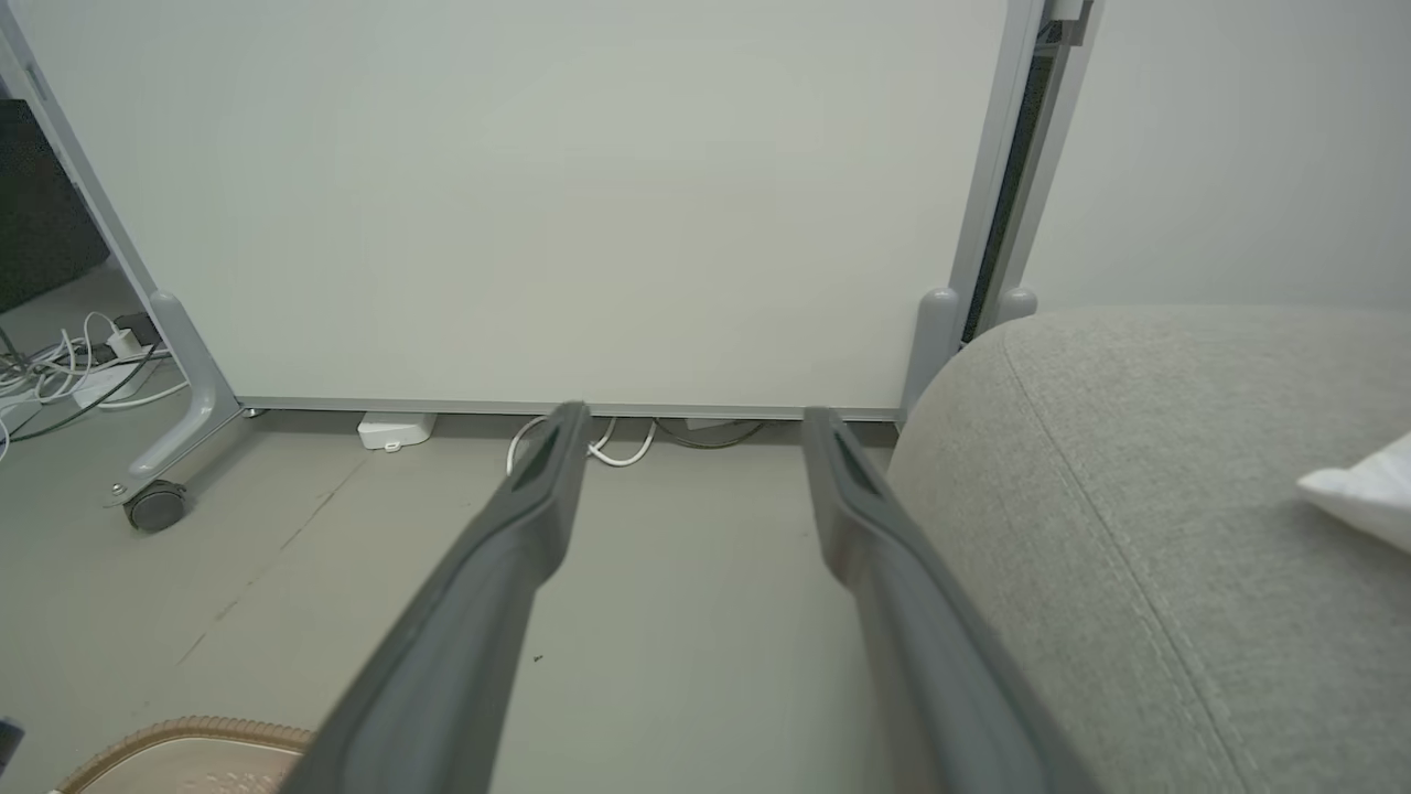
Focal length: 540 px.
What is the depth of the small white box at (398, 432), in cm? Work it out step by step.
Physical size ≈ 9.9 cm
Edges: (358, 432), (431, 432)
Size in the image = 431 − 358 = 73 px
Depth = focal length × physical size / size in the image = 540 × 9.9 / 73 = 73.2 cm
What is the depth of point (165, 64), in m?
0.516
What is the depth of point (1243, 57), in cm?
43.4
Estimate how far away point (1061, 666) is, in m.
0.180
